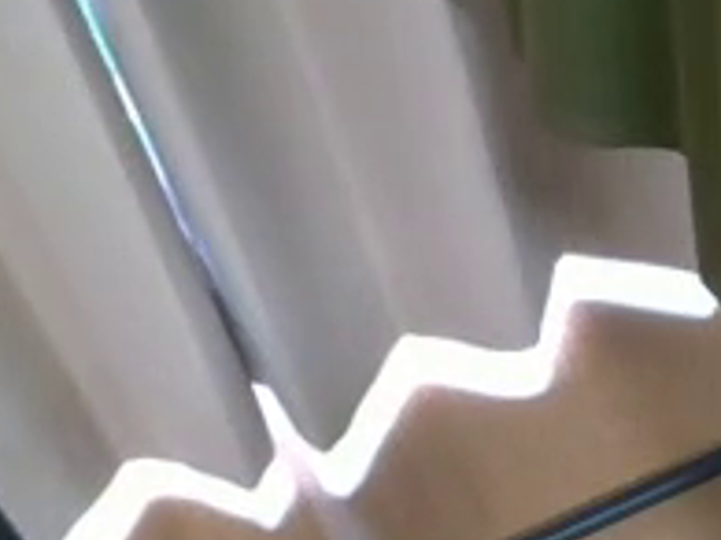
**closest to cam between the surface at column 157, row 64 and the surface at column 16, row 456?**
The surface at column 157, row 64.

**What depth does the camera see the surface at column 9, row 9 at?**
60.2 cm.

**Estimate the camera's range to the surface at column 589, row 327.**
96.9 cm.

